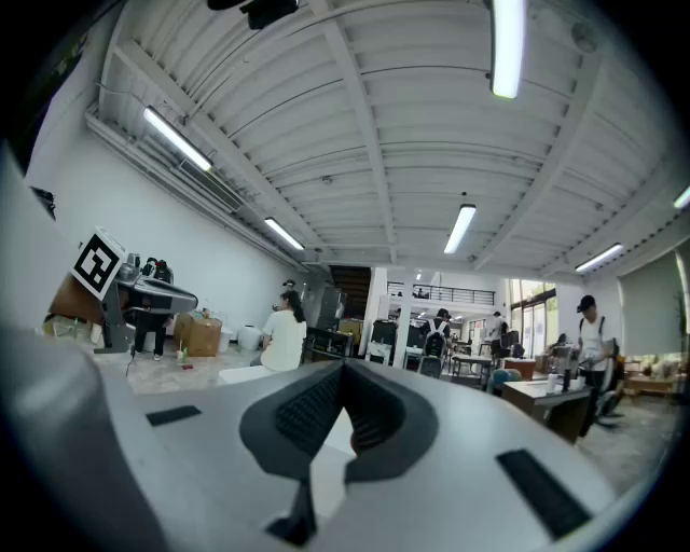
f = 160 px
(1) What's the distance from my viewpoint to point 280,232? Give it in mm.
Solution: 2810 mm.
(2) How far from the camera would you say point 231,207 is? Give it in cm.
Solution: 236.4 cm.
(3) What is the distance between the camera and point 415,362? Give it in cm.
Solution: 304.3 cm.
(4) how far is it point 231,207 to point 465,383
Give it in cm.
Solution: 549.7 cm.
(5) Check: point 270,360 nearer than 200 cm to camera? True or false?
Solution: True.
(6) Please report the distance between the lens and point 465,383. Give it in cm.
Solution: 249.3 cm.
